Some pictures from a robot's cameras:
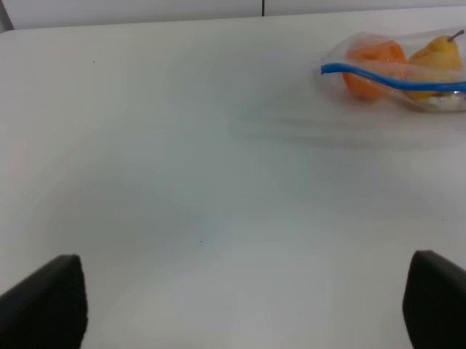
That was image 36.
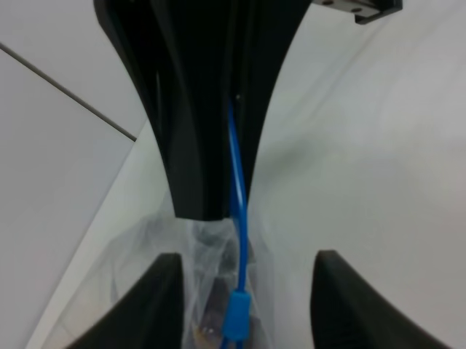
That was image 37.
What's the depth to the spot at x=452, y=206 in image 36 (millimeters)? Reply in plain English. The spot at x=452, y=206 in image 36 sits about 354 mm away.
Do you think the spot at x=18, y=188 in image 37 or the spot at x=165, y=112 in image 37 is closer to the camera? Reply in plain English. The spot at x=165, y=112 in image 37 is nearer.
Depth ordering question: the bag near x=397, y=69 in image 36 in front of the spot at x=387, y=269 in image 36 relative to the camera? no
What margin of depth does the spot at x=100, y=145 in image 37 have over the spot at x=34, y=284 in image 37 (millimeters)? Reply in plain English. It's 83 mm farther away.
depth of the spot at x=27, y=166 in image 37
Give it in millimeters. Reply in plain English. That's 540 mm.
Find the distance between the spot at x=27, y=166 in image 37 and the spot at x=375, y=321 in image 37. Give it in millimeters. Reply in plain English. Around 536 mm, point to point.
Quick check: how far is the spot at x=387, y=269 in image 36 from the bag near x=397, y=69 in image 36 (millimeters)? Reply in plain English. roughly 217 mm
